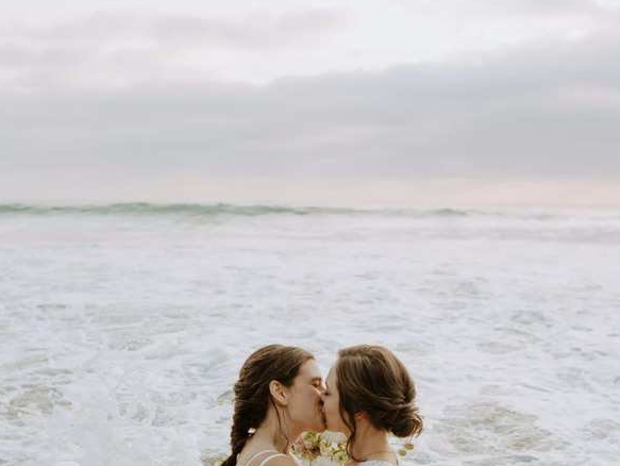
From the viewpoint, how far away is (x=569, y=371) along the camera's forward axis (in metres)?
8.69

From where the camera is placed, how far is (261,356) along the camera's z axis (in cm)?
325

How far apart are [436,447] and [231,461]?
3357mm

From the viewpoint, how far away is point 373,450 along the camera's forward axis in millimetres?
3108

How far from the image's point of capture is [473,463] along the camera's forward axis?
588 cm

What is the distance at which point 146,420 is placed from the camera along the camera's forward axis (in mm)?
6929

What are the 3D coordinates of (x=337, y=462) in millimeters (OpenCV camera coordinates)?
(182, 1503, 4433)

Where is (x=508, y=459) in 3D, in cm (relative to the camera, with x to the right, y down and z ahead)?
(177, 201, 595)

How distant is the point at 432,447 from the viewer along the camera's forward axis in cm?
628

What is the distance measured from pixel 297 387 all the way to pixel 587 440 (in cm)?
432

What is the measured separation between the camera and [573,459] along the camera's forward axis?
19.4ft

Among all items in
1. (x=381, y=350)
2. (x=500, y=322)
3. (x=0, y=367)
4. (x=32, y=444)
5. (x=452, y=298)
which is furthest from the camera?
(x=452, y=298)

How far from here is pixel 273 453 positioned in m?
3.07

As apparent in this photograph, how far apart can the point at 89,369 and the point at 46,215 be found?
3515 cm

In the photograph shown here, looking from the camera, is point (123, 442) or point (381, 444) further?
point (123, 442)

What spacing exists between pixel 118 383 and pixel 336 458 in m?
4.45

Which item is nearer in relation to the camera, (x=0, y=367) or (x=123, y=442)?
(x=123, y=442)

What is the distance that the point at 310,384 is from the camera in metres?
3.21

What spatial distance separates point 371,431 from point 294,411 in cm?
38

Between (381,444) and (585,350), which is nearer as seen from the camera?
(381,444)

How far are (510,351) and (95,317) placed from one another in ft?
22.2

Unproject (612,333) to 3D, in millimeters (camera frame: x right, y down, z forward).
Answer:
(4821, 1605, 10651)

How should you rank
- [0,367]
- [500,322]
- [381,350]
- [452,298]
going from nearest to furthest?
[381,350] < [0,367] < [500,322] < [452,298]
